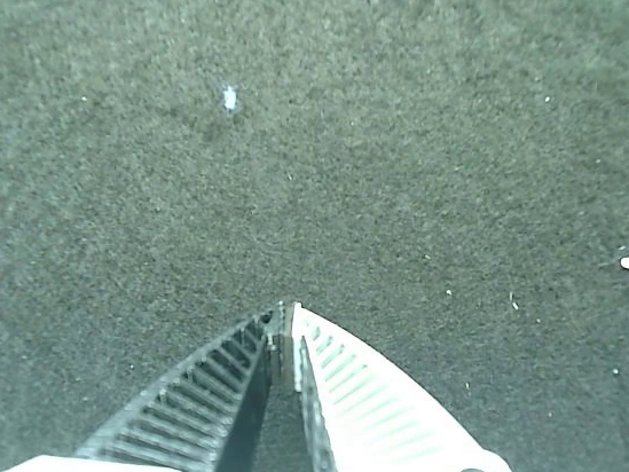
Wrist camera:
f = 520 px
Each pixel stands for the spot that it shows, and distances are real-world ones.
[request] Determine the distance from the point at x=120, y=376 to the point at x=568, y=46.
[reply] 143 mm
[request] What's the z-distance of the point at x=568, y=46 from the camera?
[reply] 129 mm
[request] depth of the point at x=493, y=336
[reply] 128 mm
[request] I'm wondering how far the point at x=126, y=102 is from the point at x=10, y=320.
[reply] 67 mm
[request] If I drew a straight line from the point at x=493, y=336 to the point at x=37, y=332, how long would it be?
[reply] 120 mm
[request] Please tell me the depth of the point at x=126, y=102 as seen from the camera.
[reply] 144 mm
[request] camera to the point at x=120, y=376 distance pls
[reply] 140 mm
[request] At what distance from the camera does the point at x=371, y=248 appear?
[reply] 133 mm
